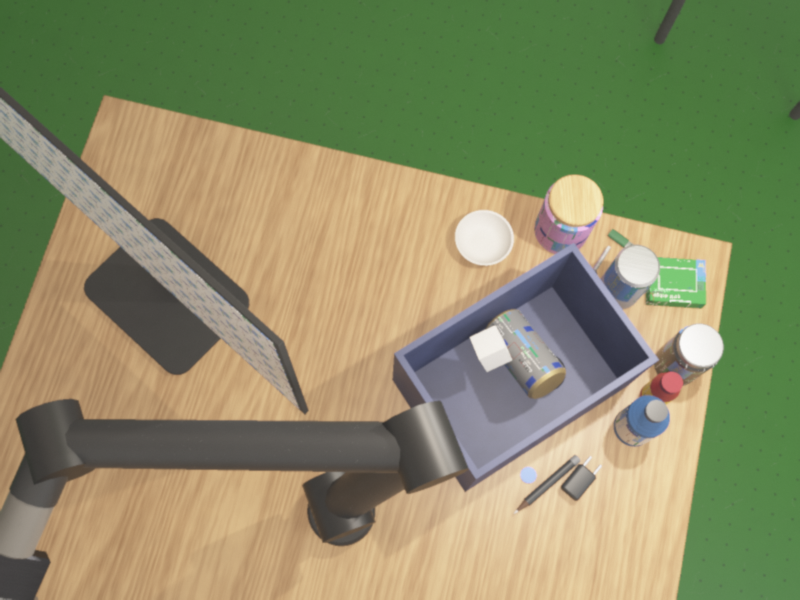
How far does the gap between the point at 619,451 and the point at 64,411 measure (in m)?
0.80

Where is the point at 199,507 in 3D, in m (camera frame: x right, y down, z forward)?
(-0.292, 0.302, 1.435)

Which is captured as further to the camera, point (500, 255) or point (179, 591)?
point (500, 255)

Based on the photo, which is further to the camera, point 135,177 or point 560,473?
point 135,177

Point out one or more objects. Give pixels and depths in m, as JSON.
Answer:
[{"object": "can", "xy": [528, 355], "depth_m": 1.393}, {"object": "jar", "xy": [568, 213], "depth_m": 1.441}]

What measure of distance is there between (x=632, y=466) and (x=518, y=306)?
0.963 feet

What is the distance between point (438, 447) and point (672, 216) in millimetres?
1455

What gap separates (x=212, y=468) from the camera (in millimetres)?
1119

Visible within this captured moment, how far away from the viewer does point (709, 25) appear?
2.49 metres

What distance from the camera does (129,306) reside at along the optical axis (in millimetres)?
1511

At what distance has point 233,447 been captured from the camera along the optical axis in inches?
43.27

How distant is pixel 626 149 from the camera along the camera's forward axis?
7.822 ft

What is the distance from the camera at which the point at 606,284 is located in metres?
1.49

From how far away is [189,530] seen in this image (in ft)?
4.68

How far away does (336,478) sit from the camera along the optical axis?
128.4 cm

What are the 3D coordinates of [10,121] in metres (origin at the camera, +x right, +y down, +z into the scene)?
(-0.464, -0.213, 1.173)

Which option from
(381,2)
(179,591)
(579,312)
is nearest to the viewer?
(179,591)

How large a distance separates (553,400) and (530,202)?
32.5 cm
